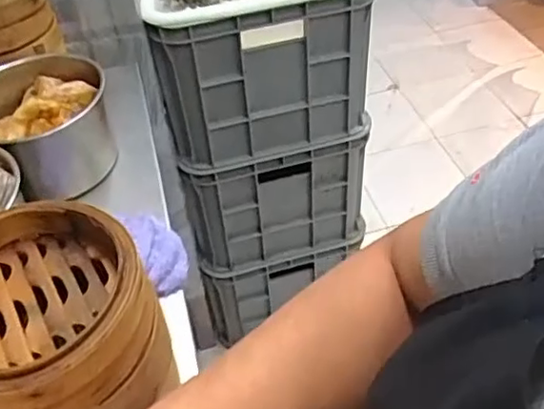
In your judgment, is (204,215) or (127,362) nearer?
(127,362)

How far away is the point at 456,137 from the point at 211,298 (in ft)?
3.615

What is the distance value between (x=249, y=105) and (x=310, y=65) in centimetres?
12.0

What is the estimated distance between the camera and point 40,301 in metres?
0.415

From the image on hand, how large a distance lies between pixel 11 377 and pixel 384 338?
0.697ft

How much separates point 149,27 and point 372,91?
143.8cm

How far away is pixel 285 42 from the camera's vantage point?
0.918 m

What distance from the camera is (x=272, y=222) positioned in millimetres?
1220

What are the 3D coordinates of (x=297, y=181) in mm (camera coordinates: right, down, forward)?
(49, -45, 1152)

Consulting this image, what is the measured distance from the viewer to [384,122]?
6.968ft

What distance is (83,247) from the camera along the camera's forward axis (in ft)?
1.442

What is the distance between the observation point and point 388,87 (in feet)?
7.231

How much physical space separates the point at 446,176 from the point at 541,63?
0.781m

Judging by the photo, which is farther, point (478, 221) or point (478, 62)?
point (478, 62)

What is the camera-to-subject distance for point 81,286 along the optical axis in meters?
0.421

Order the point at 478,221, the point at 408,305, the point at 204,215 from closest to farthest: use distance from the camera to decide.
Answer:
the point at 478,221
the point at 408,305
the point at 204,215

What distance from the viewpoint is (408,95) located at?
219.3 centimetres

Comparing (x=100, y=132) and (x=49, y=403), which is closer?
(x=49, y=403)

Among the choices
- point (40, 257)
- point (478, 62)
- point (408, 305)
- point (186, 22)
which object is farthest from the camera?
point (478, 62)

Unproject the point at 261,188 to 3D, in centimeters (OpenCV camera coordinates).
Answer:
(-1.9, -3.2, 113.5)

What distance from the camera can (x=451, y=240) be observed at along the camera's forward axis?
0.318 metres

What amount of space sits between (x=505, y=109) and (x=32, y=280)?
6.772 ft

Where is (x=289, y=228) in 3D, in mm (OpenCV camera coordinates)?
(35, 46, 1249)
